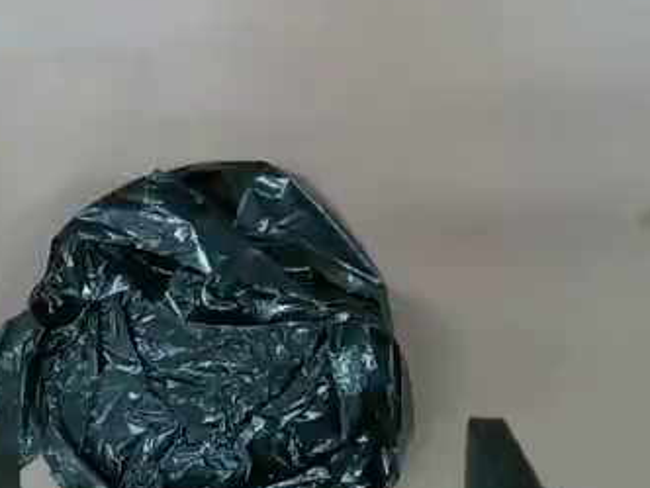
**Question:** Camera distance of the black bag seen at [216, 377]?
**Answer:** 64.5 centimeters

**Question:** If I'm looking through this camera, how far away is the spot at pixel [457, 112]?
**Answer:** 60.6 centimeters

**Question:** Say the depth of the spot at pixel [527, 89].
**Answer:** 60.2 centimeters

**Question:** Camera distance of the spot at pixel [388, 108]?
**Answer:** 60.3 centimeters

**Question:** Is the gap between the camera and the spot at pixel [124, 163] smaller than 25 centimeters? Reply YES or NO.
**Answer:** NO

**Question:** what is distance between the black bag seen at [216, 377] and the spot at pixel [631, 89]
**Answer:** 41.0 centimeters

